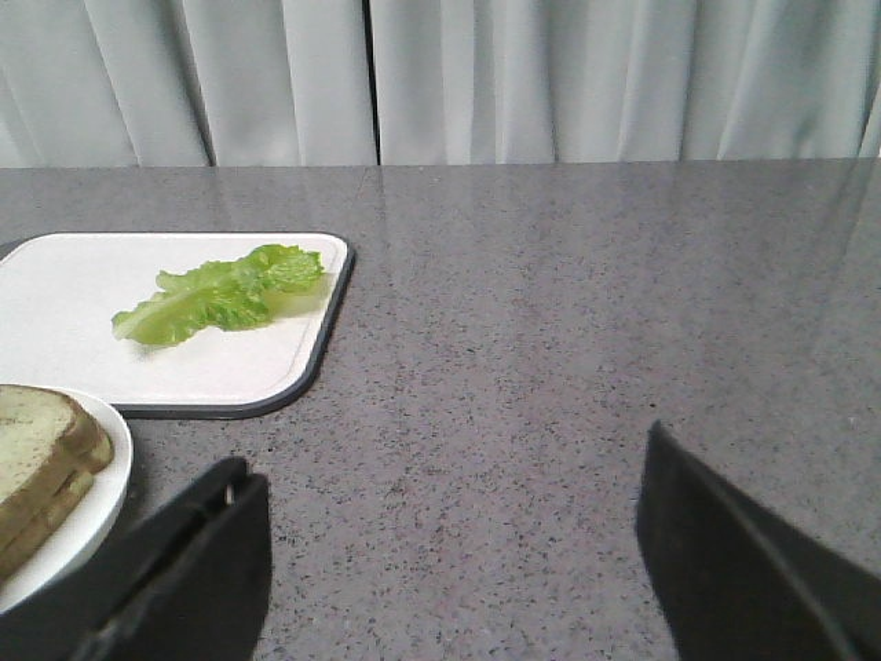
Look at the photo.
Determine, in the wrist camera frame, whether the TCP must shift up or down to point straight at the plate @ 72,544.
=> That's a move down.
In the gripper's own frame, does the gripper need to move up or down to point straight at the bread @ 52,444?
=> Move down.
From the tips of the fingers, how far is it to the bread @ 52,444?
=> That's about 31.4 centimetres.
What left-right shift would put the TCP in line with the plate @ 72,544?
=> About 18.1 centimetres to the left.
